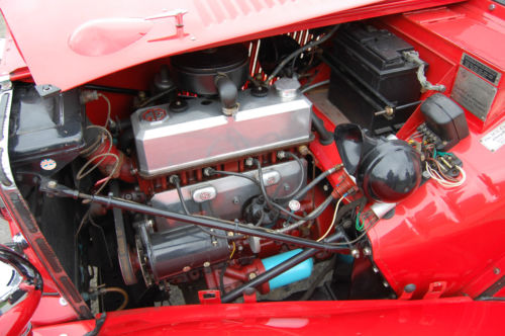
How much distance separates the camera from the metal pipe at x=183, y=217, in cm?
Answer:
Around 133.7 cm.
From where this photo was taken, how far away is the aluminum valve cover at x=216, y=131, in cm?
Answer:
Around 137.8 cm.
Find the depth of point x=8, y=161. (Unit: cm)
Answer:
Around 111.1 cm.
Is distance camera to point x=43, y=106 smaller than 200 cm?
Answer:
Yes.
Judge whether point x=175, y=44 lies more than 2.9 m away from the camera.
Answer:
No.
